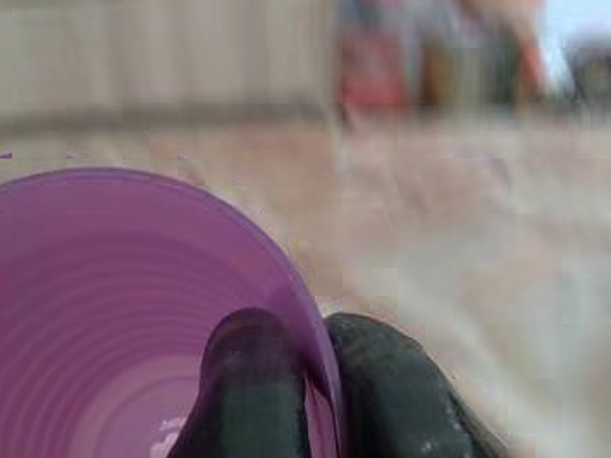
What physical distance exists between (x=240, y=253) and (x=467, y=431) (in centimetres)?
4.6

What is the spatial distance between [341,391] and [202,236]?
0.040 metres

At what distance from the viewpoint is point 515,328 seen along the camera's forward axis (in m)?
0.368

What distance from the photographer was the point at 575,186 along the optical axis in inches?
21.81

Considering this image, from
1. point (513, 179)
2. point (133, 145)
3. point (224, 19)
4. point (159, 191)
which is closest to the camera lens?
point (159, 191)

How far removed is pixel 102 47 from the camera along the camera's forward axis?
0.845 m

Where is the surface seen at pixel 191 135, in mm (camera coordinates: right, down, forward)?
(-120, -97, 723)

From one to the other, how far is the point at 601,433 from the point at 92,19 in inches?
29.12

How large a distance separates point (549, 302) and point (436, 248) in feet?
0.284

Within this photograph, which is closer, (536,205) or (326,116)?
(536,205)

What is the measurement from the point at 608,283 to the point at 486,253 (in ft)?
0.233

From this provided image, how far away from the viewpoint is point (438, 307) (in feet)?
1.273

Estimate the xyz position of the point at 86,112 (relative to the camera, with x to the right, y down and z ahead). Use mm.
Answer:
(-282, -149, 878)

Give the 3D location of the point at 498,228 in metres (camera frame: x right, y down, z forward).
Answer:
(0.128, 0.000, 0.482)

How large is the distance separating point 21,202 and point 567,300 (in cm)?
34.5

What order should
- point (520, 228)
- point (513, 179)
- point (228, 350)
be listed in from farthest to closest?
point (513, 179) → point (520, 228) → point (228, 350)

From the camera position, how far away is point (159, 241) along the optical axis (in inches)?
4.47

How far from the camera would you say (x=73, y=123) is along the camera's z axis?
34.77 inches

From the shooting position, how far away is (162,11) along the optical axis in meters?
0.831

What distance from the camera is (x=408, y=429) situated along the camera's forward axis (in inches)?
2.61

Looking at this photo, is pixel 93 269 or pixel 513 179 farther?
pixel 513 179

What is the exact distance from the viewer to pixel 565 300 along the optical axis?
0.392 metres

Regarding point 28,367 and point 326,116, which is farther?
point 326,116
